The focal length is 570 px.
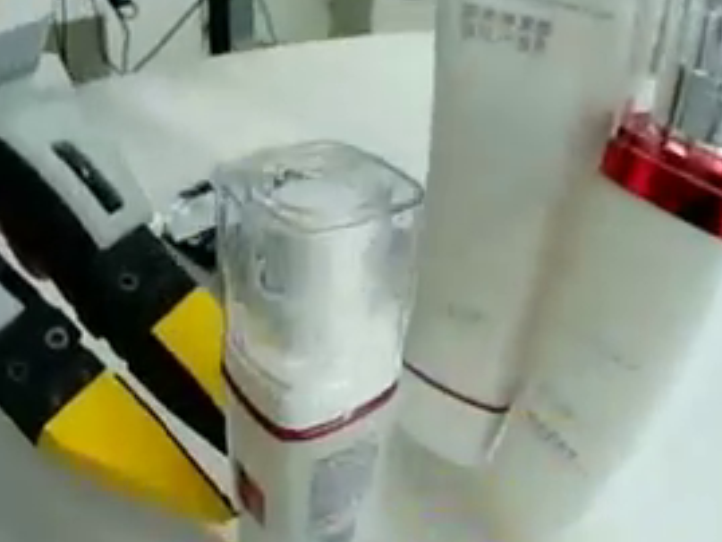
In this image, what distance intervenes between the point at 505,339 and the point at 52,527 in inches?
6.07

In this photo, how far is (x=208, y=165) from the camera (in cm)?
38.3

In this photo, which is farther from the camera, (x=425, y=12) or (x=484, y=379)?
(x=425, y=12)

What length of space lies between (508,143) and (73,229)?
0.112 m

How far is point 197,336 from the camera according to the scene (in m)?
0.139

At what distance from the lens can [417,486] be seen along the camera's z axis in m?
0.184

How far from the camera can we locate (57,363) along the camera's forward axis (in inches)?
4.30

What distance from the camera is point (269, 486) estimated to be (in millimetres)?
105

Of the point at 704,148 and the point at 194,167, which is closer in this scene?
the point at 704,148

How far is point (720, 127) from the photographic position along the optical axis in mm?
92

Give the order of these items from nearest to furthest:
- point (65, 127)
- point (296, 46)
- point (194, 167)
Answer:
point (65, 127) < point (194, 167) < point (296, 46)

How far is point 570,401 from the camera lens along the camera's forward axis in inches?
5.21

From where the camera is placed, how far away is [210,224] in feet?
0.997

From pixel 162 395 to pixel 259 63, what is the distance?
0.575 meters

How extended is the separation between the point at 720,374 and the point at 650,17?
21.7 centimetres

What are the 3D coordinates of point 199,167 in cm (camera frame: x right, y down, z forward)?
(-11.1, -7.3, 37.9)

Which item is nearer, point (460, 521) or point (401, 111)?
point (460, 521)

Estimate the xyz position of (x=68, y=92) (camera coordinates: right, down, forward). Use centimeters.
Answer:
(-8.2, -5.2, 14.1)

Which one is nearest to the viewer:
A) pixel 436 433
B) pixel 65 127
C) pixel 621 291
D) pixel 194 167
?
pixel 621 291

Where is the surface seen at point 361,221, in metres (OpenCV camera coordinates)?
(0.000, -0.007, 0.077)

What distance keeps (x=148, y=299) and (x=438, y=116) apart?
8.9cm

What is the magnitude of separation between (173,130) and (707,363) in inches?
16.30

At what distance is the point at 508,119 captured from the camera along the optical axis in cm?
13.1
